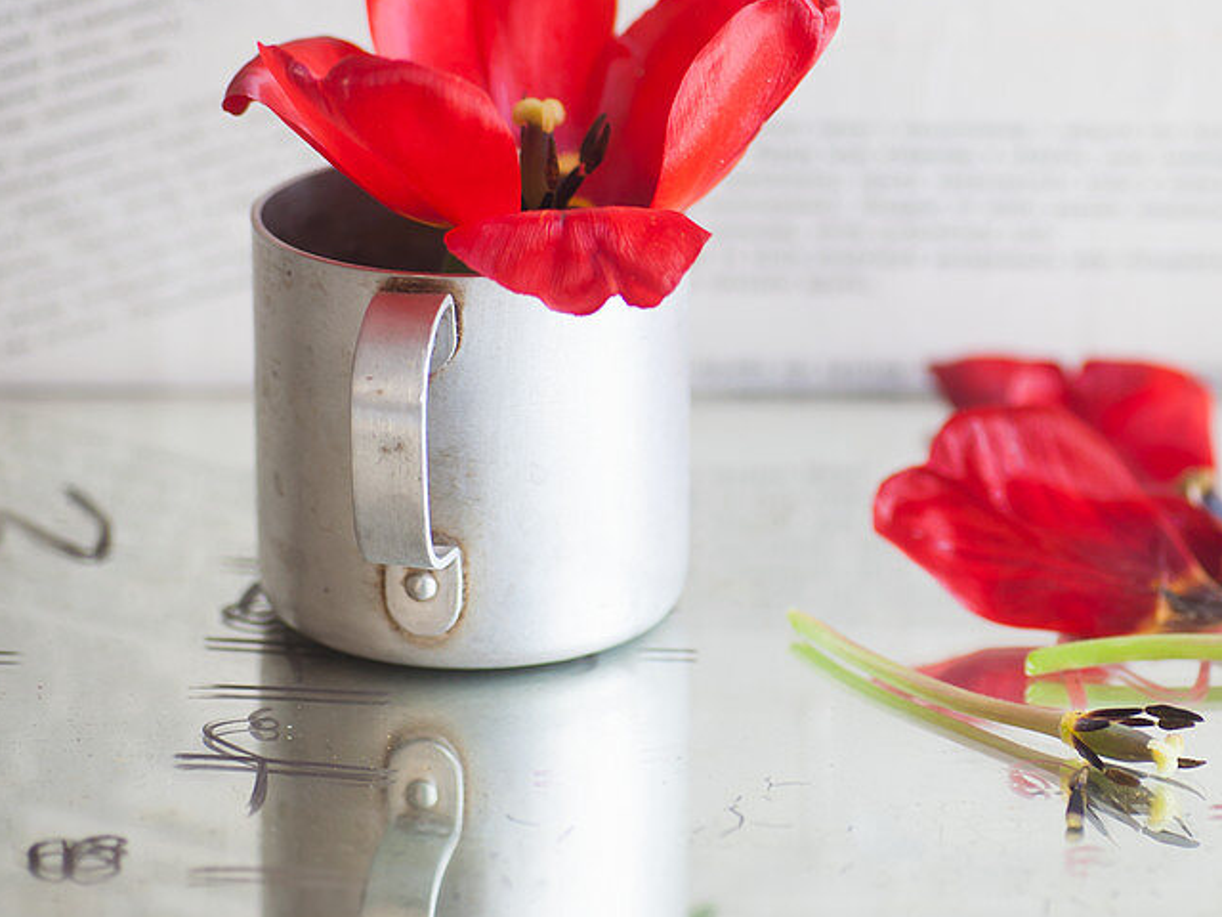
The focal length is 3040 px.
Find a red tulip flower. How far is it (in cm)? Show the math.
Pixel: (541, 96)
Opposite edges: (251, 62), (764, 121)
Apparent span = sqrt((764 - 251)**2 + (121 - 62)**2) = 516 px
Physical span ~ 8.7 cm
Depth = focal length * physical span / apparent span = 3040 * 8.7 / 516 = 51.3 cm
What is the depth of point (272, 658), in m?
0.54
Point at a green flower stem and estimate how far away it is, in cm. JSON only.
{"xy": [1192, 650], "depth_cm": 53.6}
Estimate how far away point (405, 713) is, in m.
0.52
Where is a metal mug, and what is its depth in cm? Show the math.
Pixel: (455, 449)
Opposite edges: (252, 218), (644, 629)
Apparent span = sqrt((644 - 252)**2 + (629 - 218)**2) = 568 px
Physical span ~ 9.6 cm
Depth = focal length * physical span / apparent span = 3040 * 9.6 / 568 = 51.4 cm
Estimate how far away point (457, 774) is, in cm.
49.7
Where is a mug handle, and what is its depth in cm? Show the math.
Pixel: (400, 459)
Opposite edges: (392, 291), (417, 637)
Apparent span = sqrt((417 - 392)**2 + (637 - 291)**2) = 347 px
Physical span ~ 5.6 cm
Depth = focal length * physical span / apparent span = 3040 * 5.6 / 347 = 49.1 cm
